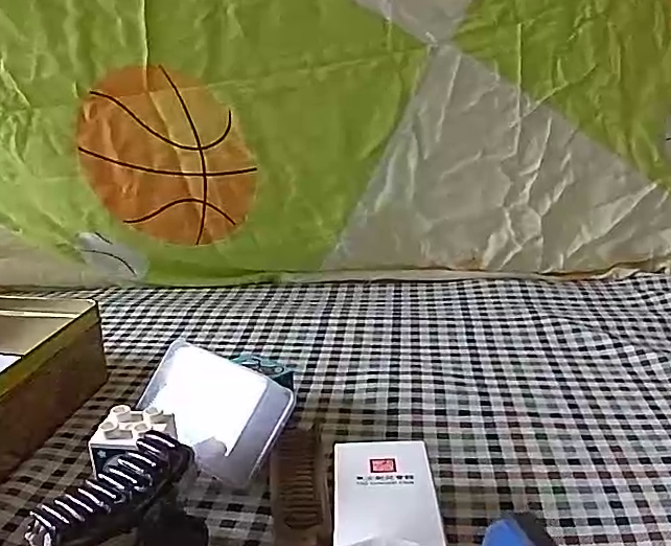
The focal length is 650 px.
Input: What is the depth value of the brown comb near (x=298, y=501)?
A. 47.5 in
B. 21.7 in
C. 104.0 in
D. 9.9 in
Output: D
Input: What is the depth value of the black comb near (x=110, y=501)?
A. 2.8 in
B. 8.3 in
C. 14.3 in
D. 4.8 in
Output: B
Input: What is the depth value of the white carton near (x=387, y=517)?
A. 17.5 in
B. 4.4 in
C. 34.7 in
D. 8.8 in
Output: D
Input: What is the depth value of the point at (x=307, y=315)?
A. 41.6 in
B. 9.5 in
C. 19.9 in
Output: C
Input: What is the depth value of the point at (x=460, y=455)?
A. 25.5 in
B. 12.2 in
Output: B
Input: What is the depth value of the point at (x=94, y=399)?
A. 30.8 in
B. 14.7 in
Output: B
